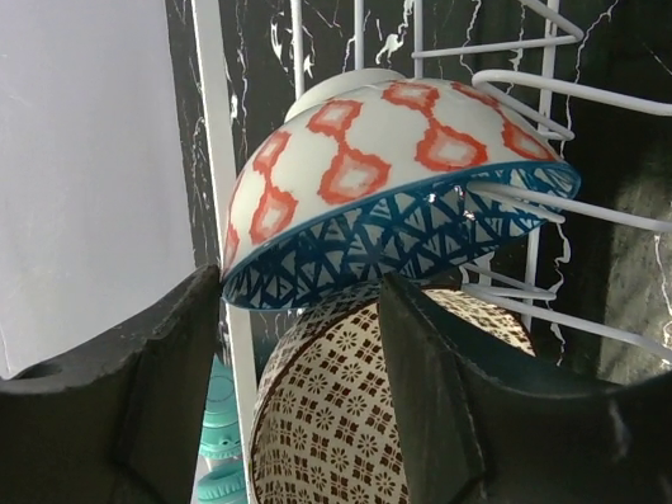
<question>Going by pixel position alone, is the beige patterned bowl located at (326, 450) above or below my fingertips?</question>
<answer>below</answer>
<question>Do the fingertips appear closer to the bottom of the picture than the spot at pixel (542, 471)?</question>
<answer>no</answer>
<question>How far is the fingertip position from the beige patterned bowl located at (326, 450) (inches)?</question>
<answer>around 4.2 inches</answer>
